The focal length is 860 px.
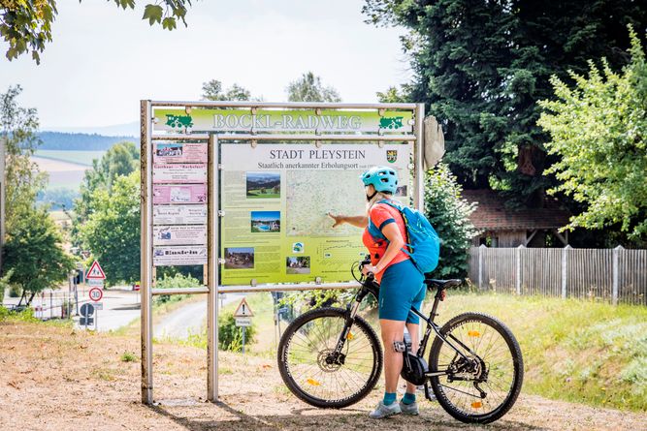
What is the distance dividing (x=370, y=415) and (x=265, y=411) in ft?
3.28

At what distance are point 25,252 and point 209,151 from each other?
63458mm

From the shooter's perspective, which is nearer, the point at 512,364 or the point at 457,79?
the point at 512,364

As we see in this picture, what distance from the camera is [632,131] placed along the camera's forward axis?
2428cm

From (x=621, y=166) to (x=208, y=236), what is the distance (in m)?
19.4

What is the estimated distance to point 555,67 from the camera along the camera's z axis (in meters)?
35.6

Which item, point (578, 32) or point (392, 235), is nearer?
point (392, 235)

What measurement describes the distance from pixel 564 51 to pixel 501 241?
28.3 feet

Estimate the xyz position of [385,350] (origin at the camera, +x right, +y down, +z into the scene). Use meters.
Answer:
(0.52, 1.13, 7.20)

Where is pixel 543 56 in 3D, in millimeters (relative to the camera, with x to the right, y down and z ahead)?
(9301, -6719, 36250)

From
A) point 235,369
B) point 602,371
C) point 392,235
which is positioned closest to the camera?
point 392,235

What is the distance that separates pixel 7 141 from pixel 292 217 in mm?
61096

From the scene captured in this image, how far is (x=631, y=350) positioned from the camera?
17062mm

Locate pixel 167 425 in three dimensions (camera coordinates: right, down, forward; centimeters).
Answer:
(-127, 171, 699)

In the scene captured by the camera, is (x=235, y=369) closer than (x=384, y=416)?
No

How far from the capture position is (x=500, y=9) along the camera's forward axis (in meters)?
37.8

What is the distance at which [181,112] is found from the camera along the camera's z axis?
26.7 ft

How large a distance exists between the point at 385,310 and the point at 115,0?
368 cm

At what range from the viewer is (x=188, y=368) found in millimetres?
10156

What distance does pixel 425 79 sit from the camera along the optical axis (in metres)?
40.5

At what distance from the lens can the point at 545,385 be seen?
57.3 ft

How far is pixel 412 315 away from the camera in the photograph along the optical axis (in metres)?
7.46

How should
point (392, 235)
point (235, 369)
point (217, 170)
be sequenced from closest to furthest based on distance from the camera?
point (392, 235) → point (217, 170) → point (235, 369)
